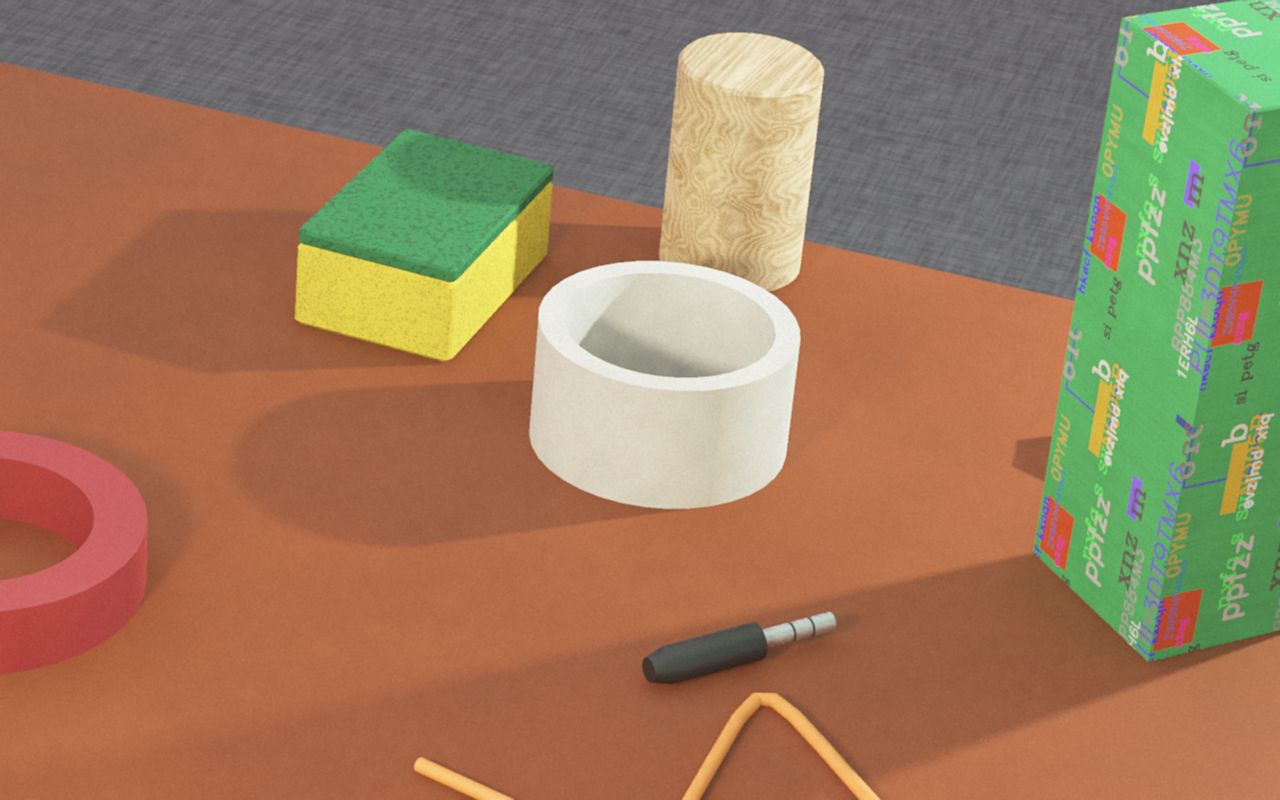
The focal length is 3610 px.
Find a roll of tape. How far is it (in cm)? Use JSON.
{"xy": [657, 417], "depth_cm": 124.6}
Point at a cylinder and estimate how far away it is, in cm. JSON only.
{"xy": [741, 157], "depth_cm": 137.2}
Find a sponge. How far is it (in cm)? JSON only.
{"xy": [423, 244], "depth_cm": 133.3}
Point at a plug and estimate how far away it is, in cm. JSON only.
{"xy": [727, 648], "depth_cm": 117.3}
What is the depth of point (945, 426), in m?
1.330
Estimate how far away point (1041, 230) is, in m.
2.839
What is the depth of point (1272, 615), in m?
1.224
